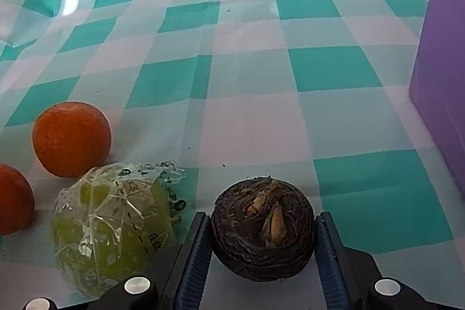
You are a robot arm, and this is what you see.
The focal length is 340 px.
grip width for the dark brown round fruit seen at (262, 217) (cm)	3.4
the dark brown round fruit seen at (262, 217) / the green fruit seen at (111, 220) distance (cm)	5.3
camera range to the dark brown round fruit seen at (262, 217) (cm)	10.8
